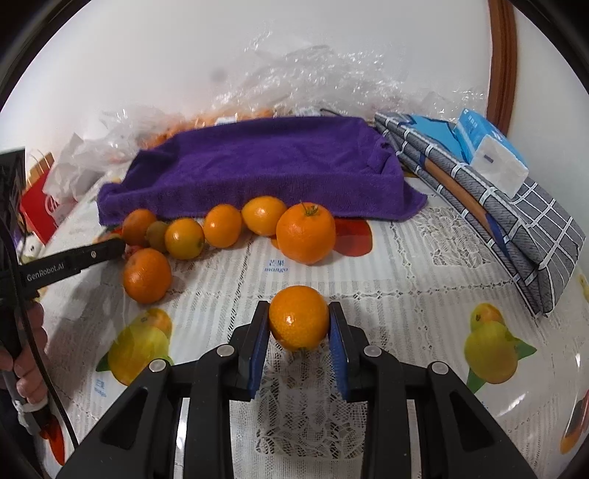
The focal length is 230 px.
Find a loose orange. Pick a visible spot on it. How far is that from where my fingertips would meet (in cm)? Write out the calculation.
Where the fingertips would meet: at (301, 313), depth ≈ 12.9 cm
Loose orange: at (298, 317), depth ≈ 10.1 cm
Ahead = object depth - fingertip depth = 10.1 - 12.9 = -2.8 cm
Right of the fingertips ≈ -0.1 cm
Down from the fingertips ≈ -0.6 cm
Total distance = sqrt(ahead^2 + right^2 + down^2) = sqrt((-2.8)^2 + (-0.1)^2 + (-0.6)^2) = 2.9 cm
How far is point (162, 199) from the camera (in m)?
0.193
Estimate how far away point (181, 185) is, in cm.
18.6
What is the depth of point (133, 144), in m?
0.309
